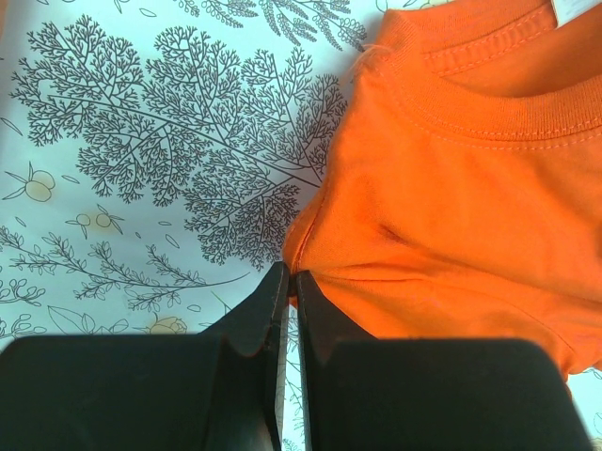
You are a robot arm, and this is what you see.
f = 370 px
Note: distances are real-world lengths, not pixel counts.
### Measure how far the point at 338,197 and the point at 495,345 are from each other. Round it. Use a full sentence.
The segment joining the point at 338,197 and the point at 495,345 has a length of 13cm.

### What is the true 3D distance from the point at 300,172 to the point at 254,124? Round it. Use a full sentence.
Measured point to point, the point at 300,172 and the point at 254,124 are 3cm apart.

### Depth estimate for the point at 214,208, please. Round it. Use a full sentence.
Along the camera's viewing axis, the point at 214,208 is 18cm out.

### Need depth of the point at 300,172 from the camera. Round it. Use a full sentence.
Relative to the camera, the point at 300,172 sits at a depth of 18cm.

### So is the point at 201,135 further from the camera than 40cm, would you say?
nope

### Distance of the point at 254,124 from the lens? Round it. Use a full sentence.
From where the picture was taken, the point at 254,124 is about 17cm away.

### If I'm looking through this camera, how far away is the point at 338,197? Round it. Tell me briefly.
The camera is separated from the point at 338,197 by 16cm.

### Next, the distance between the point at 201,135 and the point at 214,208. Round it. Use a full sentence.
The vector from the point at 201,135 to the point at 214,208 has a length of 3cm.

